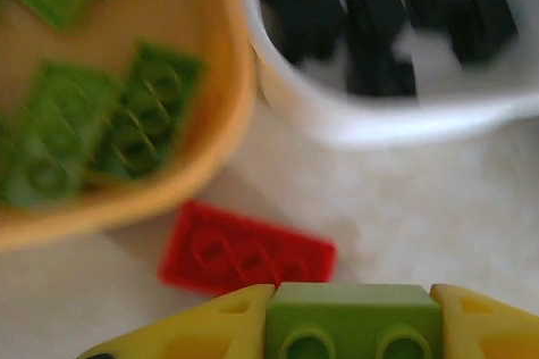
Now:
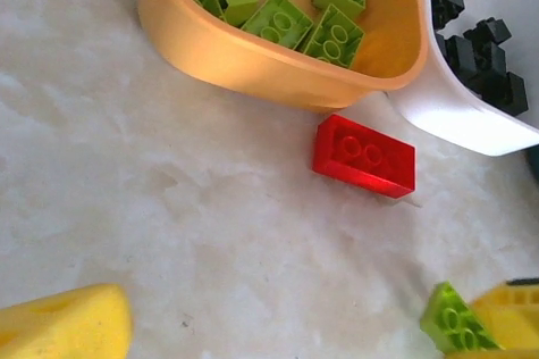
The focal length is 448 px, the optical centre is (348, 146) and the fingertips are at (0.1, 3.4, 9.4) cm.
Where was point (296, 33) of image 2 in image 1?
[101, 117]
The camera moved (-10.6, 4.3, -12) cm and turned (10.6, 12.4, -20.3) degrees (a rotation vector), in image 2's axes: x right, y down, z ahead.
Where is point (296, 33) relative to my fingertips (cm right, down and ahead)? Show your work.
Match in image 1: (101, 117)
Lens distortion: small
Corrected for the turn = (101, 117) rotated by (-10.6, -12.4, 20.3) degrees = (-22, 86)
Disparity in x = -22 − 296 = -318 px
Pixels from centre = -22 − 348 = -370 px
Depth = (focal length × move right − pixels from centre × move ahead) / disparity = (448 × (-10.6) − (-370) × (-12)) / (-318) = (-4748.8 − 4440) / (-318) = -9188.8 / (-318) = 28.9 cm
Right of the camera = (x − centre x) × depth / focal length = (296 − 348) × 28.9 / 448 = -3.4 cm
Down from the camera = (y − centre y) × depth / focal length = (33 − 146) × 28.9 / 448 = -7.3 cm
From the fingertips = (right, down, depth) − fingertips = (-3.4, -7.3, 28.9) − (0.1, 3.4, 9.4) = (-3.5, -10.7, 19.5) cm
Would the fingertips close on that exact spot? no
